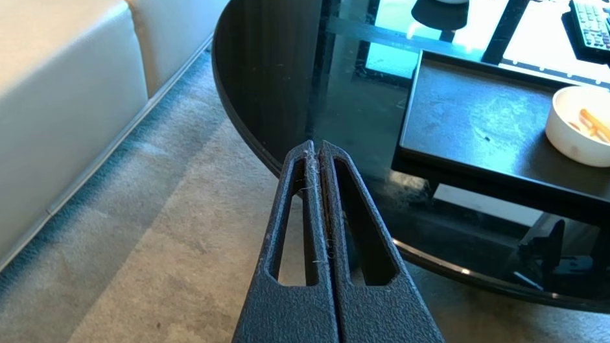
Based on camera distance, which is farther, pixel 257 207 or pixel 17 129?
pixel 257 207

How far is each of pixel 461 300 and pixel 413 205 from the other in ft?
1.628

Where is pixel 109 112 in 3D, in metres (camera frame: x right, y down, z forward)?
(-0.422, -0.127, 0.886)

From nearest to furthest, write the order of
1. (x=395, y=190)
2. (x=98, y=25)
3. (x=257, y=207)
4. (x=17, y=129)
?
(x=395, y=190), (x=17, y=129), (x=98, y=25), (x=257, y=207)

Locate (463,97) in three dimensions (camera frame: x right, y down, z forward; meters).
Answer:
(0.230, -0.107, 0.628)

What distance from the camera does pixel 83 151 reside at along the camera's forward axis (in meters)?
0.830

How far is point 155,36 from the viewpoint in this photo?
980 millimetres

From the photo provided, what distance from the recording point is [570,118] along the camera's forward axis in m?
0.593

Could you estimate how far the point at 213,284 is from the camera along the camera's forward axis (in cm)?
86.0

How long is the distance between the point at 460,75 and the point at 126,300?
73.7 cm

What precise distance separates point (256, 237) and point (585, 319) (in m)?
0.707

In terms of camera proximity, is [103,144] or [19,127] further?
[103,144]

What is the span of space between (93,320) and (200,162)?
0.465 meters

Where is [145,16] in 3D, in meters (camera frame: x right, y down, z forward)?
(-0.355, -0.344, 0.919)

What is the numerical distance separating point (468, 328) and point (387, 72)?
20.99 inches

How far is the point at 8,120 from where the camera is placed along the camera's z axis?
61.8 cm

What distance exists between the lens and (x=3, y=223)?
663 millimetres

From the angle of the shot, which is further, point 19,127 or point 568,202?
point 19,127

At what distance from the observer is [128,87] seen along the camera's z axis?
0.934m

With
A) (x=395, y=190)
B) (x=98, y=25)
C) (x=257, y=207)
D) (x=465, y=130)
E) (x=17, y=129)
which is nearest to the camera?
(x=395, y=190)

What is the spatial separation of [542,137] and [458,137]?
117mm

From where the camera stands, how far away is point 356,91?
2.066ft

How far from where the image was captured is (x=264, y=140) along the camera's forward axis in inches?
21.22
